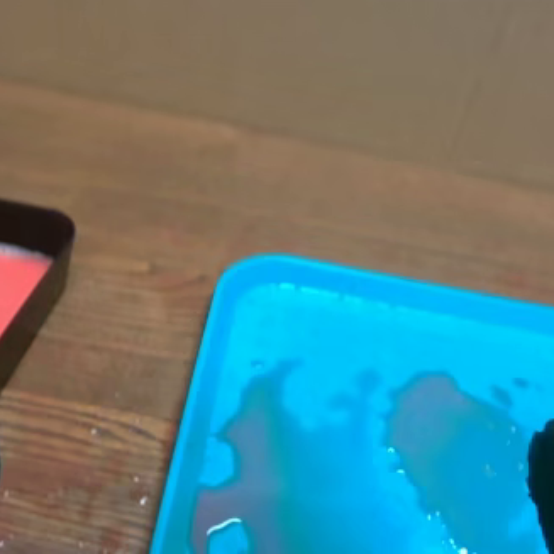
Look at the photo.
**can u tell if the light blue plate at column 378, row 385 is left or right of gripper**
right

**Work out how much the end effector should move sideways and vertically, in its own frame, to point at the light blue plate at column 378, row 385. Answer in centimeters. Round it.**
right by 7 centimetres / down by 14 centimetres

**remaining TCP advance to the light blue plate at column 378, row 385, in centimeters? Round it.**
19 centimetres

